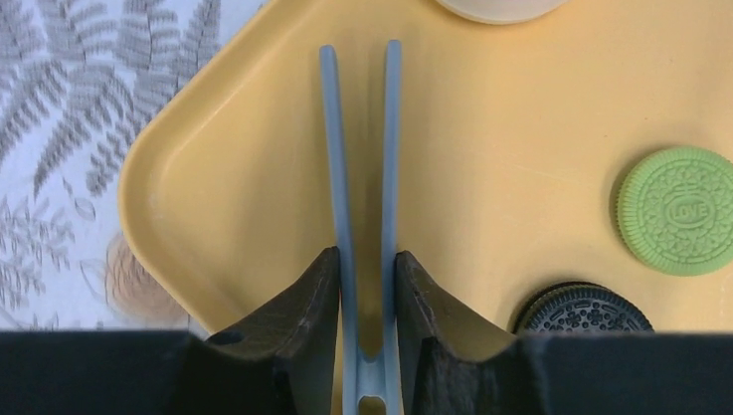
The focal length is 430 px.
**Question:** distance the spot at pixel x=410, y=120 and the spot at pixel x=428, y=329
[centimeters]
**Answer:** 9.2 cm

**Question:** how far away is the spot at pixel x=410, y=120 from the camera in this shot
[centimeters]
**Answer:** 15.5 cm

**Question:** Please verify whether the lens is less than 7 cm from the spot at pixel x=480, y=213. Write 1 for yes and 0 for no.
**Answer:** 0

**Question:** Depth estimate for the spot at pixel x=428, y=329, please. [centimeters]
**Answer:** 8.0 cm

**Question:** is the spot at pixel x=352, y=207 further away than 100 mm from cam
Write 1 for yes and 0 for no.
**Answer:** 1

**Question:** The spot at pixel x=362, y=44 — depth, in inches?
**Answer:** 6.2 in

